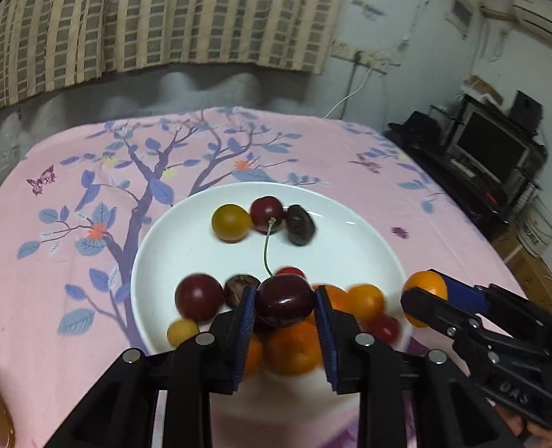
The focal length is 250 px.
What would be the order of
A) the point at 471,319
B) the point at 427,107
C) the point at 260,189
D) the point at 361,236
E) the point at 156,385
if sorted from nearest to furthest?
the point at 156,385
the point at 471,319
the point at 361,236
the point at 260,189
the point at 427,107

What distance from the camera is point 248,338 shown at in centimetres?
9.1

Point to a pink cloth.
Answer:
[68,195]

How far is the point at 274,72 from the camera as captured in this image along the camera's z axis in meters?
0.857

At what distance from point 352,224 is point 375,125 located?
3.605 ft

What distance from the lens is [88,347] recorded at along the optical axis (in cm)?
14.2

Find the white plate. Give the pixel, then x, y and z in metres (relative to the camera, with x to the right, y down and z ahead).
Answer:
(192, 246), at (-0.085, 0.023, 0.236)

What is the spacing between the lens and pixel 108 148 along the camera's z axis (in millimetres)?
342

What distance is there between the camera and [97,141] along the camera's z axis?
356mm

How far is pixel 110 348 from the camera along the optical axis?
0.149 m

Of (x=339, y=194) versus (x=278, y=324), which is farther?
(x=339, y=194)

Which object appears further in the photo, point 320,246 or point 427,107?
point 427,107

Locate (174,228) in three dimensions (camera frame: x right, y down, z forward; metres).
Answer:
(-0.103, 0.004, 0.233)

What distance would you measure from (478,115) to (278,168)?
141.1 centimetres

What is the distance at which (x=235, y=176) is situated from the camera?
13.44 inches

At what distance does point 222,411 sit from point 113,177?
0.323m

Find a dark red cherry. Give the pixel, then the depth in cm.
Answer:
(285, 300), 11.4 cm

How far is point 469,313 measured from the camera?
10.0cm

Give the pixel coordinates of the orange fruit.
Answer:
(426, 284)

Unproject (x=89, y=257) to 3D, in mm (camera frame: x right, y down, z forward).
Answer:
(-201, 33, 204)

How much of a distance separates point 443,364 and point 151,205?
31.0 centimetres
